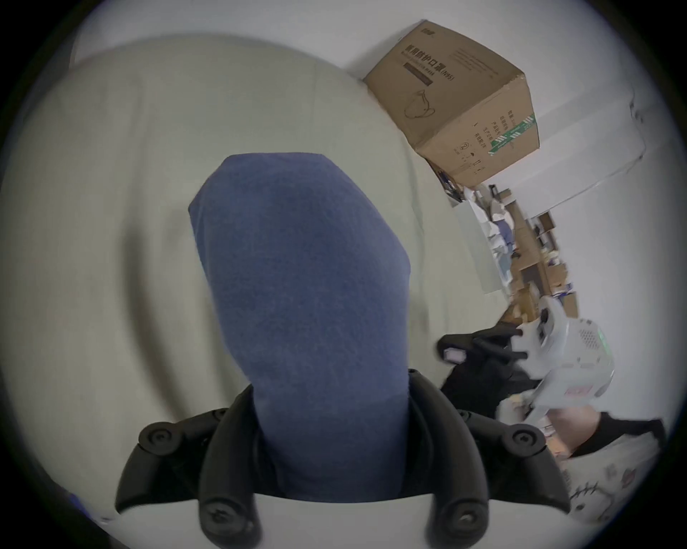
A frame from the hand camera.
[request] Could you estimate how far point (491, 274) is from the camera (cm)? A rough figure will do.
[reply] 48 cm
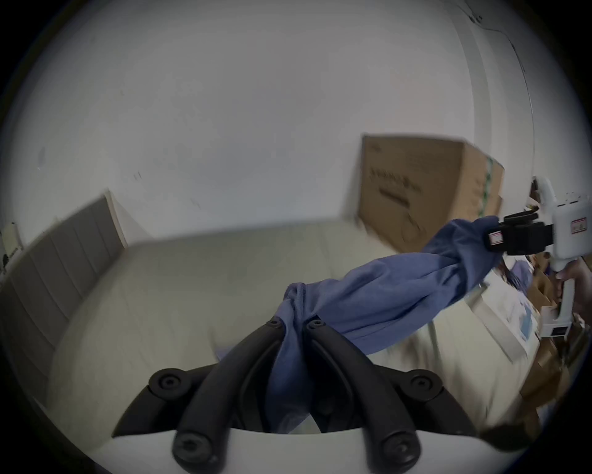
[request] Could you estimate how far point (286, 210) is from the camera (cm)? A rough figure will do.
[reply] 95 cm
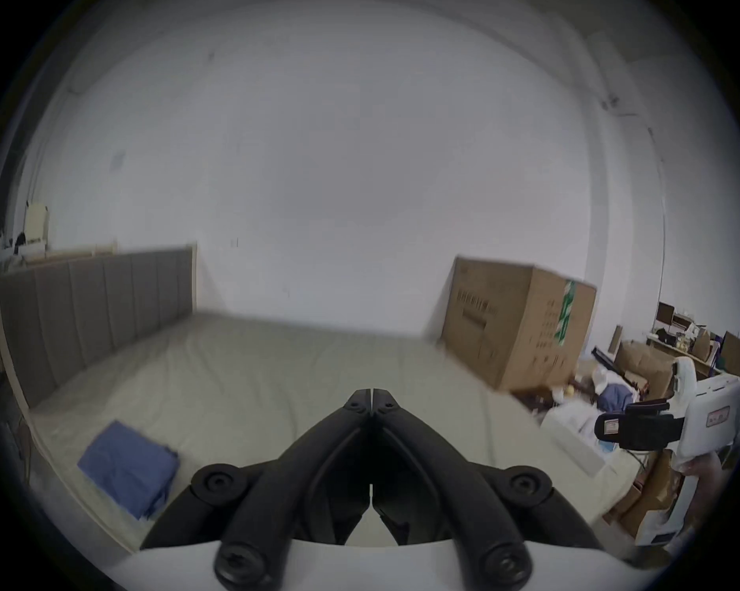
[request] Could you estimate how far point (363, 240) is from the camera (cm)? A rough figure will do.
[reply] 116 cm
